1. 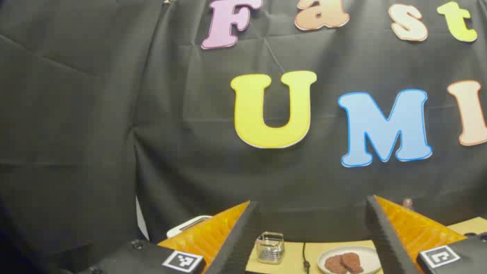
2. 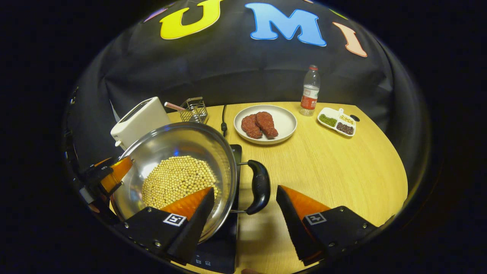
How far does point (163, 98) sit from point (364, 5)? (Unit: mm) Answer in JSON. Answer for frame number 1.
{"answer_mm": 1090}
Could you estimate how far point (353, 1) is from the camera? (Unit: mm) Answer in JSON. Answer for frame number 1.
{"answer_mm": 793}
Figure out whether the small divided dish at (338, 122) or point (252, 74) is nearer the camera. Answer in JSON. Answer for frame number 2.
{"answer": "small divided dish at (338, 122)"}
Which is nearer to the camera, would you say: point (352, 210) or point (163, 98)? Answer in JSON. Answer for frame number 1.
{"answer": "point (352, 210)"}
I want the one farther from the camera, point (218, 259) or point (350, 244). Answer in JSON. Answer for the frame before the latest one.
{"answer": "point (350, 244)"}
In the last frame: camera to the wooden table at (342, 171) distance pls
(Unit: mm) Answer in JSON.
{"answer_mm": 239}
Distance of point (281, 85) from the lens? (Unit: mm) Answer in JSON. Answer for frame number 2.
{"answer_mm": 485}
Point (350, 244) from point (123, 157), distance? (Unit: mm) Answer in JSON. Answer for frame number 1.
{"answer_mm": 1001}
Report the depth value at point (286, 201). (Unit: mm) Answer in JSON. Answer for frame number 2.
{"answer_mm": 105}
